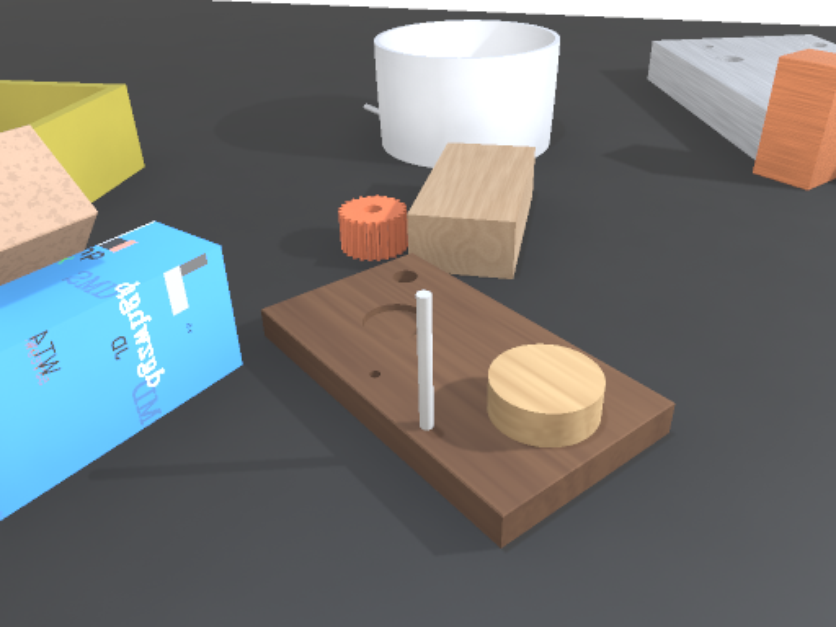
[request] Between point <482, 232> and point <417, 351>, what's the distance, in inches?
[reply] about 3.5 in
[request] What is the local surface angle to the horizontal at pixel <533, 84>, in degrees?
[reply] about 89°
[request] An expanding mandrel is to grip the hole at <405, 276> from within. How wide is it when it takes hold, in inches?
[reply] about 0.4 in
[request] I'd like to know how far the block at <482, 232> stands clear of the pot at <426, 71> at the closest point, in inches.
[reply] about 1.3 in
